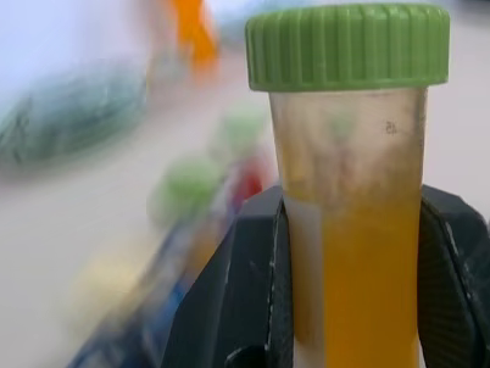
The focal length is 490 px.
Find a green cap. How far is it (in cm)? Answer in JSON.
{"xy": [355, 45], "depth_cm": 6.7}
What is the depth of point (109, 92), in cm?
57.9
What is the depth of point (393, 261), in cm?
7.8
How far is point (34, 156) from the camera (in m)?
0.536
